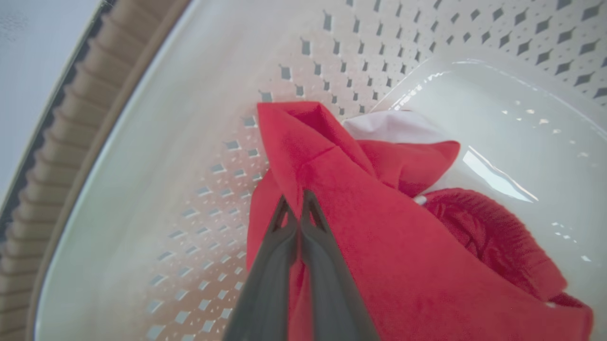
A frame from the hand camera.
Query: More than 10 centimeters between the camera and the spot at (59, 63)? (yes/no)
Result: yes
